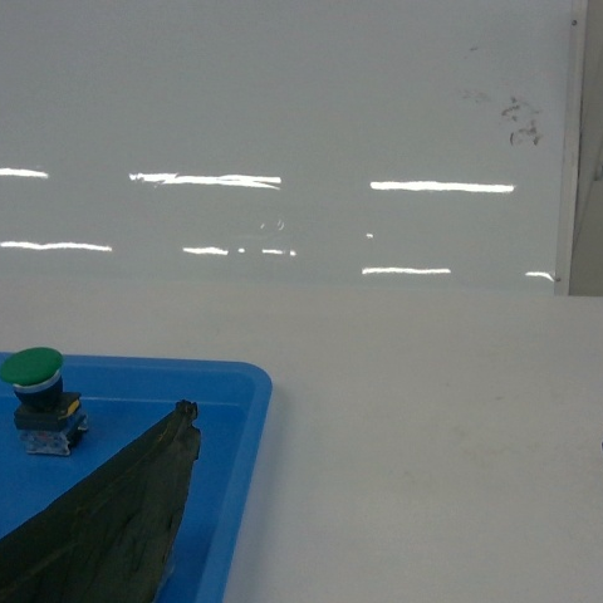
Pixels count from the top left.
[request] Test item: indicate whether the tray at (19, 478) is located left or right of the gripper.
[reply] left
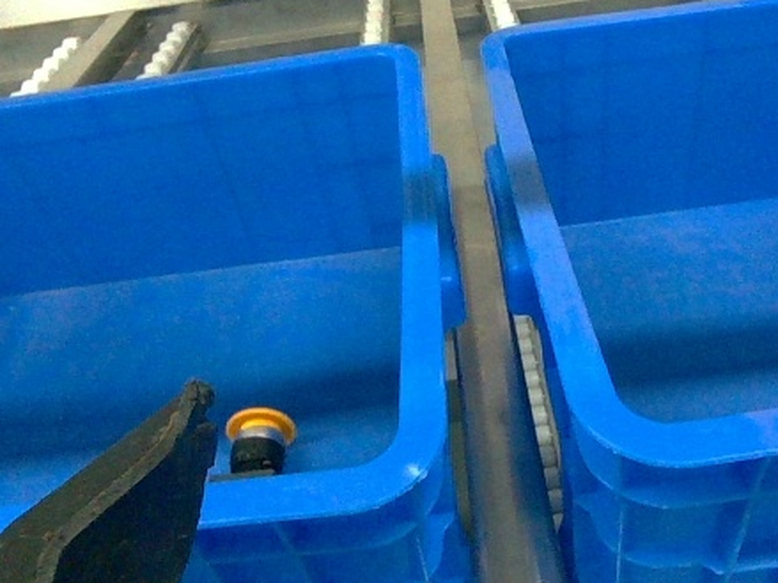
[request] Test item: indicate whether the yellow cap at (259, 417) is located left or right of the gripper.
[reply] left
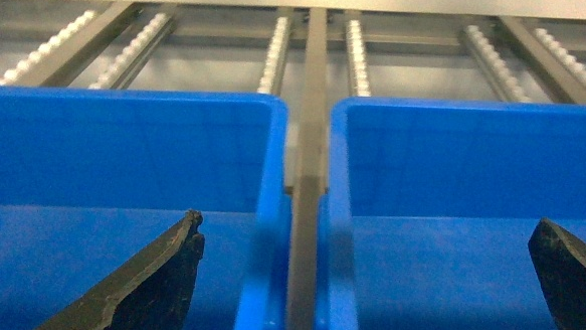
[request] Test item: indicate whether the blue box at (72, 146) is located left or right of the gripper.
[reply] left
